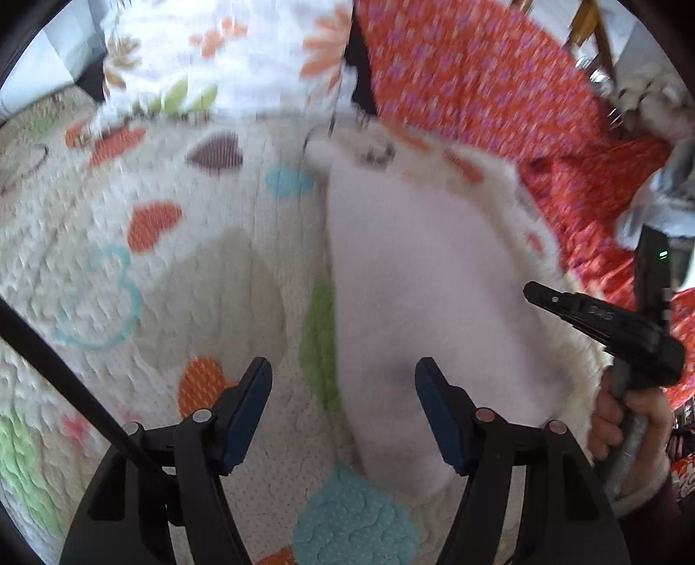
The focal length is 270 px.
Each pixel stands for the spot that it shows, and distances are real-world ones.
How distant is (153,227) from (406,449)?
264mm

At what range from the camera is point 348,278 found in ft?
0.63

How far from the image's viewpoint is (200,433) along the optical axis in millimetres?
62

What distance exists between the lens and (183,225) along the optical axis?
0.655 feet

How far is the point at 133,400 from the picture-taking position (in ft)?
0.39

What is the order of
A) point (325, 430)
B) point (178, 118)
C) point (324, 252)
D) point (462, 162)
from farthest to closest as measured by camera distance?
point (462, 162), point (178, 118), point (324, 252), point (325, 430)

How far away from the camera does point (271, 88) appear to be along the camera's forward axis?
0.915ft

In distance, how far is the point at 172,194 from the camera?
0.21 meters

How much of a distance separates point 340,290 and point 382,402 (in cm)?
8.2

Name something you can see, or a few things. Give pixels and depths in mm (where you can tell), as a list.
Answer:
- floral pillow (226, 57)
- white quilt (165, 270): 175 mm
- orange patterned blanket (478, 73)

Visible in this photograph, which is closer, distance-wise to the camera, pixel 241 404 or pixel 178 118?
pixel 241 404

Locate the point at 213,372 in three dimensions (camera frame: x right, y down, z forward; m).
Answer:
(-0.083, 0.051, 0.149)

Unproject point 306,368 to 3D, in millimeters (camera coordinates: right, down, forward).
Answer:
(-25, 50, 168)

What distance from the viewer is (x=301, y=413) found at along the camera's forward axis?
5.99 inches

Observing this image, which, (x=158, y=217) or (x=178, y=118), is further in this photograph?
(x=178, y=118)

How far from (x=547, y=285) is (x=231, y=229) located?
0.44 meters

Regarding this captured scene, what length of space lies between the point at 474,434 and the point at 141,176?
0.34 m

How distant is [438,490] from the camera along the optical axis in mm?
139
